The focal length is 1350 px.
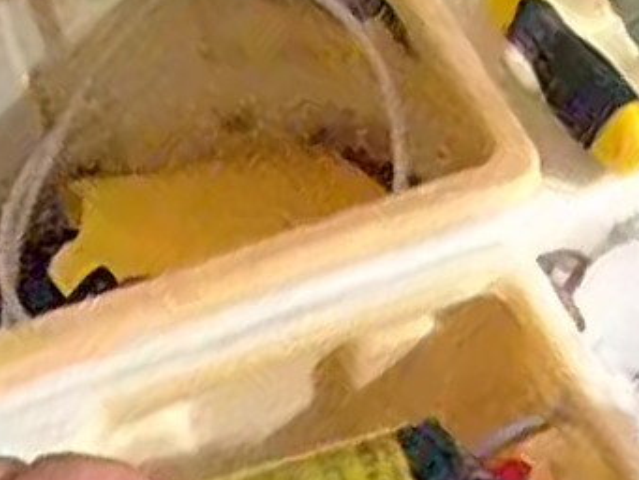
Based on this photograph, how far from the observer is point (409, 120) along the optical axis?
0.553 m

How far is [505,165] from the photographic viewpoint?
49.5 centimetres

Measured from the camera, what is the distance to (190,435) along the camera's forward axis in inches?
19.15

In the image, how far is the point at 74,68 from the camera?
68.2cm

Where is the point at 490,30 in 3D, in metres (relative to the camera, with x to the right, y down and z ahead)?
(0.068, -0.084, 0.537)

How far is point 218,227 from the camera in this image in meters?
0.761

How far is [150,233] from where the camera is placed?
0.756 metres

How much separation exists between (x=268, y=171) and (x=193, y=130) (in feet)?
0.150

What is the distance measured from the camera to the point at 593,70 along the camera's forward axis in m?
0.504

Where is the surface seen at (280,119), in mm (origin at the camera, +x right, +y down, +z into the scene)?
(-20, -64, 724)

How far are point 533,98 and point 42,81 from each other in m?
0.279

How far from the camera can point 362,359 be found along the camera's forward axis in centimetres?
49.2

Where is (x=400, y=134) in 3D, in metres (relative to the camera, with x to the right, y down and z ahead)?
(0.034, -0.045, 0.568)

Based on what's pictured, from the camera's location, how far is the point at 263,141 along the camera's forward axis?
73.4 cm
